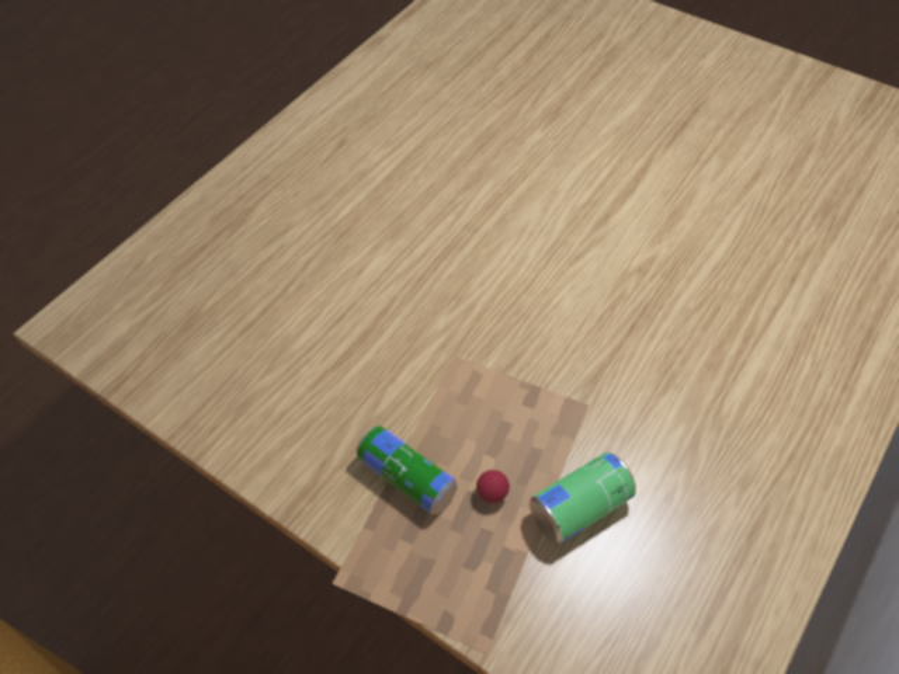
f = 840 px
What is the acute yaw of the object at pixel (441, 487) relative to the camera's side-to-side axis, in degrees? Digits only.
39
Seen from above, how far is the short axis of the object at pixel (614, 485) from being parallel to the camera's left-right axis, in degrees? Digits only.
60
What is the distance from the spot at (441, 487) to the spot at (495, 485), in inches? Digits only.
2.7
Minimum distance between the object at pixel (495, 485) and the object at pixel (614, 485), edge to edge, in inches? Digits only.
1.2
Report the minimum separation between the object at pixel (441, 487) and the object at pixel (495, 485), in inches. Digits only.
0.9
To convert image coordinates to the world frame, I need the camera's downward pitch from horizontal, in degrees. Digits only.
55
